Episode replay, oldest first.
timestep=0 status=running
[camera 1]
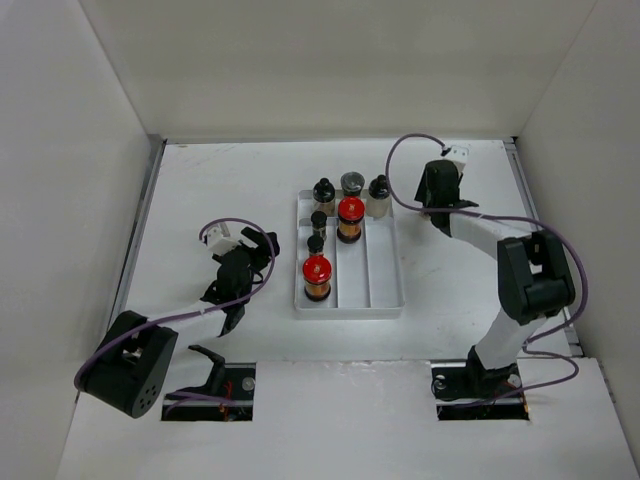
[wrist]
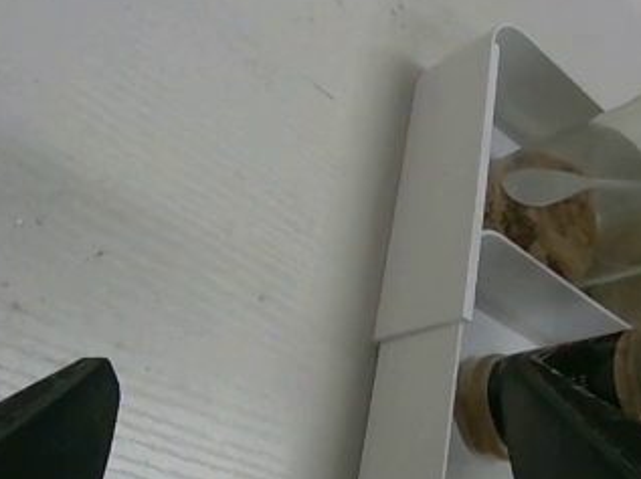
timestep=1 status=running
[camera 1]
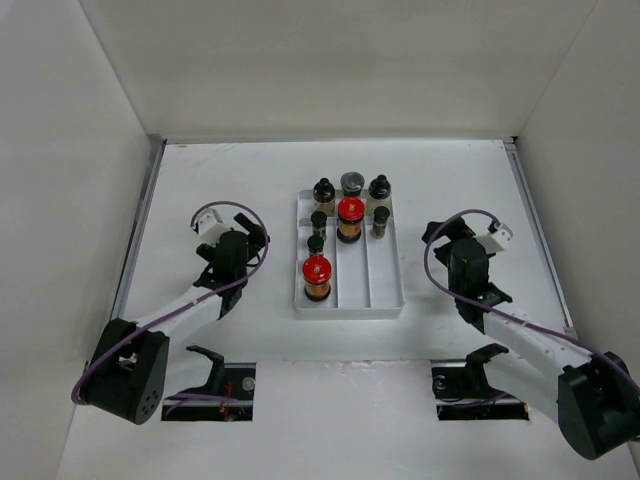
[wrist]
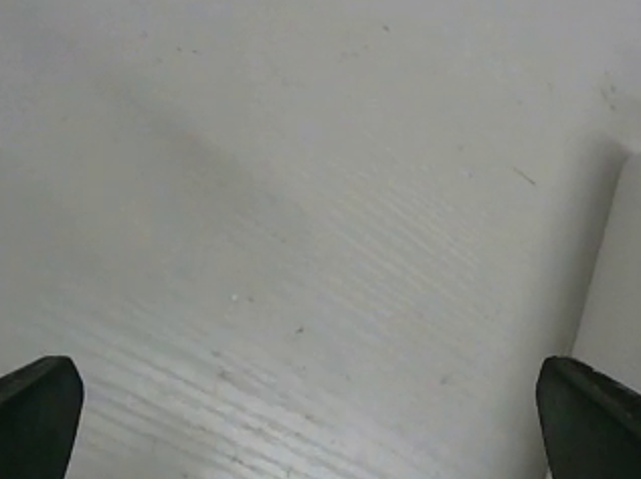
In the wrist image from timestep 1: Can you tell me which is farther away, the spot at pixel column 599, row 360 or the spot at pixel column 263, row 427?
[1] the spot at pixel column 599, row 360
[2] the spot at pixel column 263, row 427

1

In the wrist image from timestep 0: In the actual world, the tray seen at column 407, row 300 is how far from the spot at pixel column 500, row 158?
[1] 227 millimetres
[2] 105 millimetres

2

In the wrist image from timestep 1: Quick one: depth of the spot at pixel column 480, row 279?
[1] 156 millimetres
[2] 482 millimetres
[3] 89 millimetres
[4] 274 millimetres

4

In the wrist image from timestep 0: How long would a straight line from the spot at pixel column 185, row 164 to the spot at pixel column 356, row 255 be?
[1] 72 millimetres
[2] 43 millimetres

1

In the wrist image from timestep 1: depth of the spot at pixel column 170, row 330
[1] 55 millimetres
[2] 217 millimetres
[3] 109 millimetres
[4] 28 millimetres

2

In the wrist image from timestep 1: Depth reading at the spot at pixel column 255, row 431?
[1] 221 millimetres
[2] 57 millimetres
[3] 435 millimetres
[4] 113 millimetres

1

